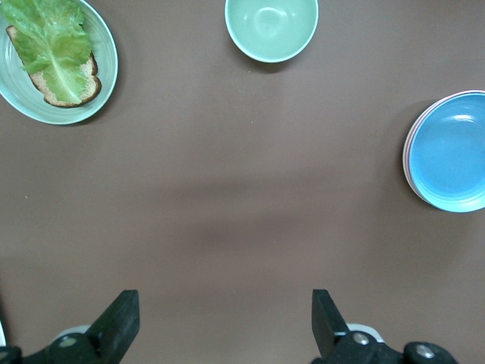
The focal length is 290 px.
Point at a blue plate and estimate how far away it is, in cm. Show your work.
Pixel: (447, 151)
Endpoints: (446, 98), (446, 210)
Apparent size = 210 - 98 = 112 px
Actual size ~ 19.3 cm
Depth = focal length * actual size / apparent size = 290 * 19.3 / 112 = 50.0 cm
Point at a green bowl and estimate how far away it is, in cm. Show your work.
Pixel: (271, 30)
Endpoints: (229, 31), (314, 31)
Apparent size = 314 - 229 = 85 px
Actual size ~ 12.6 cm
Depth = focal length * actual size / apparent size = 290 * 12.6 / 85 = 43.0 cm
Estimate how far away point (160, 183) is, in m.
0.52
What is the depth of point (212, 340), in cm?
58.3
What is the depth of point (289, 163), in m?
0.51
